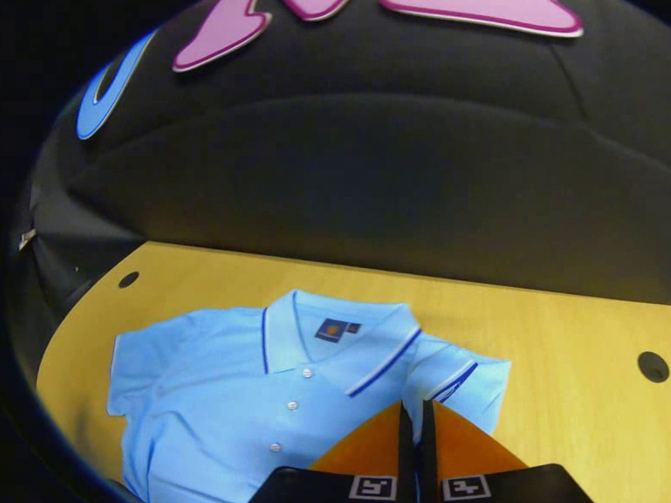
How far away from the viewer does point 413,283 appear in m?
0.33

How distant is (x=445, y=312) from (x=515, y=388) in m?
0.12

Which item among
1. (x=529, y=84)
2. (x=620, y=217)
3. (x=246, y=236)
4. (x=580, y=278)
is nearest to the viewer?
(x=529, y=84)

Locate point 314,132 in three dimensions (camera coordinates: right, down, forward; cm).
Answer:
(-2.5, -11.7, 22.1)

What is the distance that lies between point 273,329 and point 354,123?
238 mm

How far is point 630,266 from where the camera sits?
180mm

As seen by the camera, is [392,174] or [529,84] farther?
[392,174]

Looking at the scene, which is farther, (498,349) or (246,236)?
(246,236)

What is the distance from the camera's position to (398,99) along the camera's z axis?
176 mm

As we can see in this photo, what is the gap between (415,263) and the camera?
320mm

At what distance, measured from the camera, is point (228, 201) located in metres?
0.33

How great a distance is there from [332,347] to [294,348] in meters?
0.04

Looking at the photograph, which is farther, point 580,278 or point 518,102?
point 580,278

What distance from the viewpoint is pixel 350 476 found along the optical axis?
0.192ft

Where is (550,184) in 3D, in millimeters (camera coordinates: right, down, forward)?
(176, -73, 175)

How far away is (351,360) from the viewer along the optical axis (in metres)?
0.24

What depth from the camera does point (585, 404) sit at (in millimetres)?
130

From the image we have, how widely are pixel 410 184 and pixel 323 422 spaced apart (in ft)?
0.79

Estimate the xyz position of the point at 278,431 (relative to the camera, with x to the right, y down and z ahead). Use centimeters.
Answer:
(-5.9, 15.8, 17.5)

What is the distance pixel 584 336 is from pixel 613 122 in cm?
26.0

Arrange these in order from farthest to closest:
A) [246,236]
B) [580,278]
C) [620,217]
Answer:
1. [246,236]
2. [580,278]
3. [620,217]

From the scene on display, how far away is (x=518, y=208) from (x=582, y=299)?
0.20 m

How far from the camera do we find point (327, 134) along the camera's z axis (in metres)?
0.22
